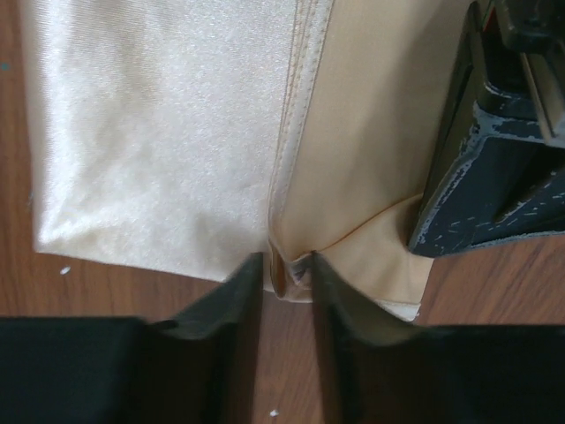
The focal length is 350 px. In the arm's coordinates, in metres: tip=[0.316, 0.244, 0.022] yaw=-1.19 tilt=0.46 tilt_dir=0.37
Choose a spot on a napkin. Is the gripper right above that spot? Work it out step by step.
Napkin: at (291, 269)
Spot straight below the gripper: (286, 253)
Gap right in the image ≈ 0.002 m
Gap up in the image ≈ -0.007 m
Image right, in the arm's axes = (cos(yaw), sin(yaw)) = (cos(-1.19), sin(-1.19)) = (0.372, -0.928)
Image up, in the arm's axes = (-sin(yaw), cos(yaw)) = (0.928, 0.372)
Move = gap right * image right + gap up * image up = 0.002 * (0.372, -0.928) + (-0.007) * (0.928, 0.372) = (-0.006, -0.004) m
Target = tip + move = (0.316, 0.244) + (-0.006, -0.004) = (0.310, 0.240) m
Length of the move = sqrt((-0.006)^2 + (-0.004)^2) = 0.007 m
Lined up (within 0.02 m)? 0.007 < 0.02, so yes
